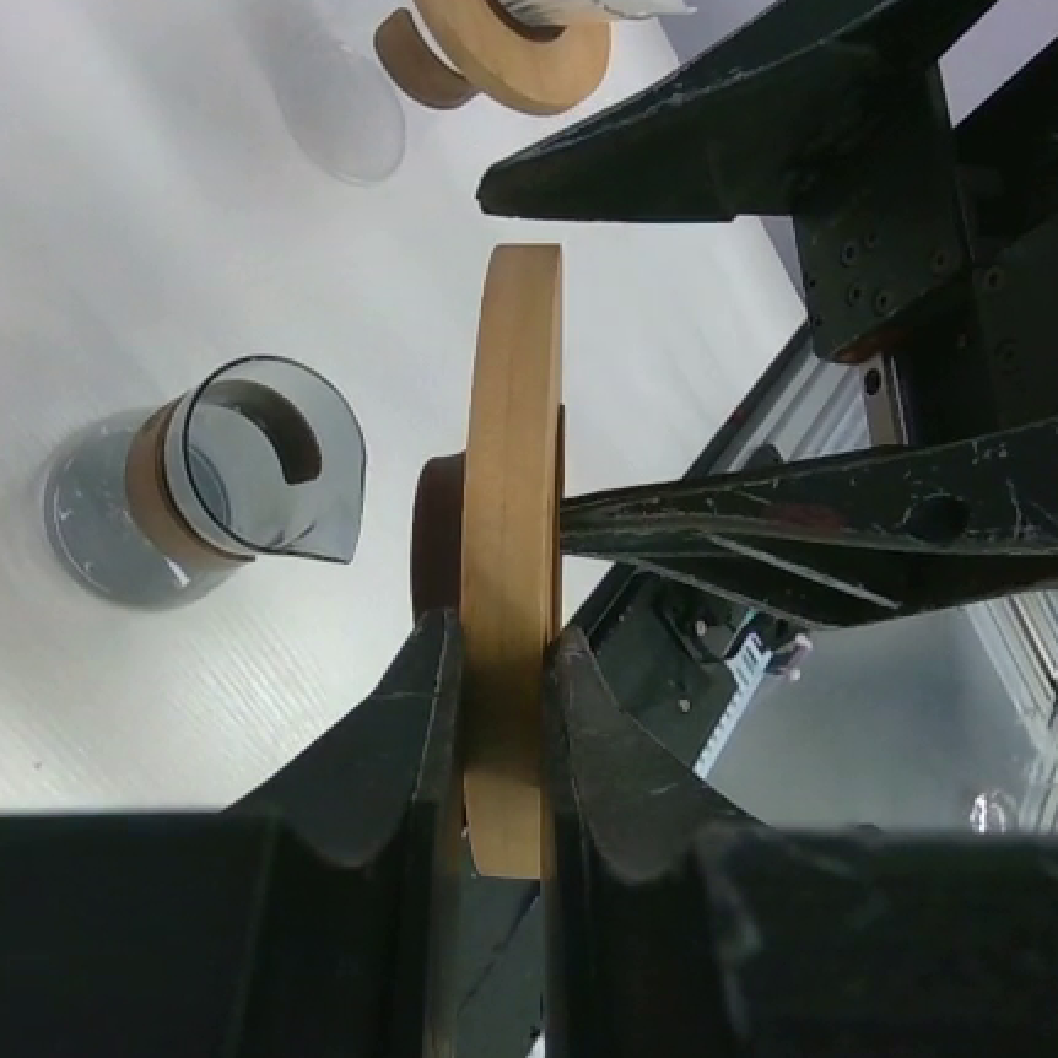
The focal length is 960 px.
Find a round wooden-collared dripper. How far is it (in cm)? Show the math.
Location: (538, 69)
Endpoints: (389, 18), (610, 30)
Span in the image = sqrt((610 - 389)^2 + (30 - 18)^2) = 221 px
Real span: about 10.8 cm
Depth = focal length * real span / span in the image = 960 * 10.8 / 221 = 46.9 cm
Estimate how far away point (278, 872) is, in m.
0.041
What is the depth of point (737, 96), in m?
0.181
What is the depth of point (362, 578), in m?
0.504
